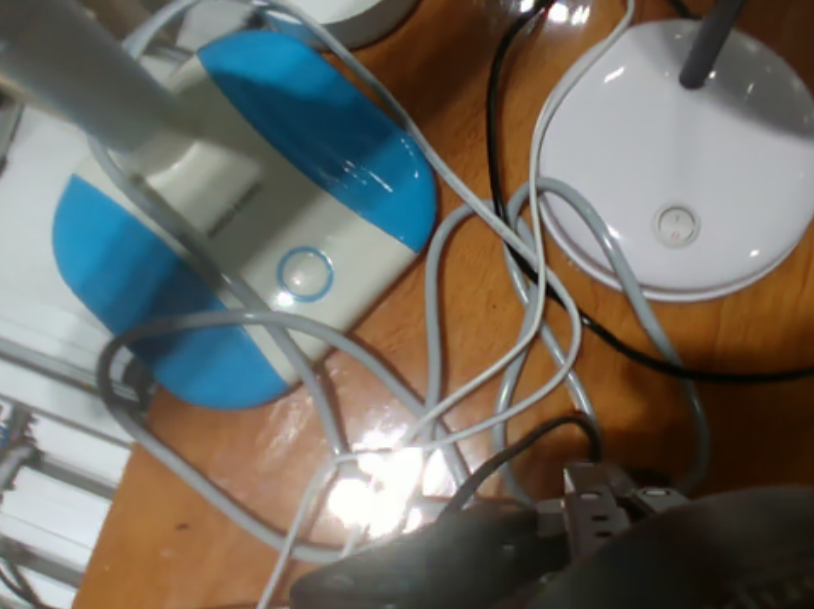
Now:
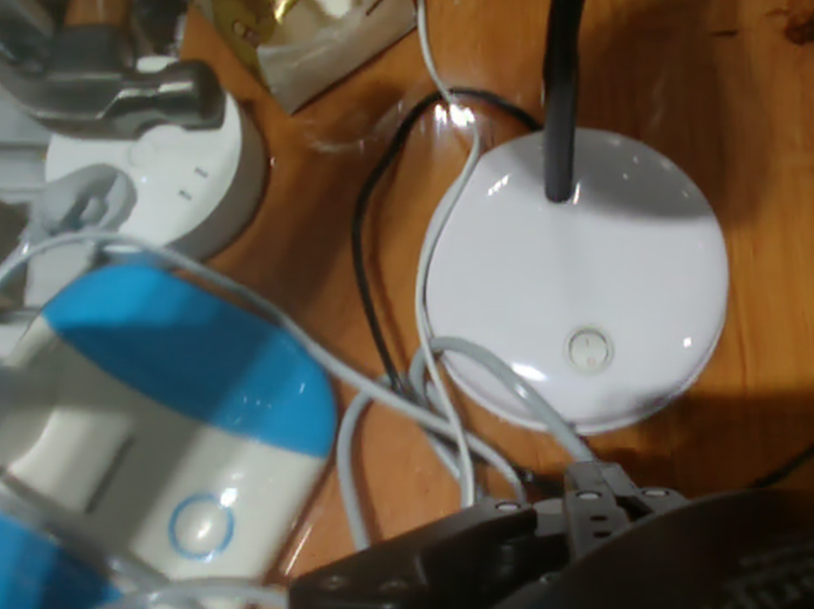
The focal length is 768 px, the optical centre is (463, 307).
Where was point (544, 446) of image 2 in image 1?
[605, 298]
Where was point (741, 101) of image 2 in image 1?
out of view
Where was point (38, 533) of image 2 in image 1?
[164, 239]
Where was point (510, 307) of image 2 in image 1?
[617, 168]
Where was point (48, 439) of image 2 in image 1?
[186, 164]
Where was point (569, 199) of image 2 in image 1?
[699, 89]
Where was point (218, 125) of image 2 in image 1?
out of view
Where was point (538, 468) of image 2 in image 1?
[595, 317]
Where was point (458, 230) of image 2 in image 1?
[591, 87]
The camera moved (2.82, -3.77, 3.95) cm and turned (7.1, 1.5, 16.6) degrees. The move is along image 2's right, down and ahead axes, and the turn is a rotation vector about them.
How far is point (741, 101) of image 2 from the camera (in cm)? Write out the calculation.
Same point in image 1: out of view, so can't triangulate
Estimated depth ≈ 39.2 cm
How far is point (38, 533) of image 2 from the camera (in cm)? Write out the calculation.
Same point in image 1: (164, 239)
Lens distortion: small
Corrected for the turn = (164, 239) rotated by (-7.1, -1.5, -16.6) degrees = (146, 425)
Parallax in x = 146 − 38 = 108 px
Pixels from centre = 146 − 463 = -317 px
Depth = (focal length × move right − pixels from centre × move ahead) / parallax = (768 × 2.82 − (-317) × 3.95) / 108 = (2165.76 − (-1252.15)) / 108 = 3417.91 / 108 = 31.6 cm
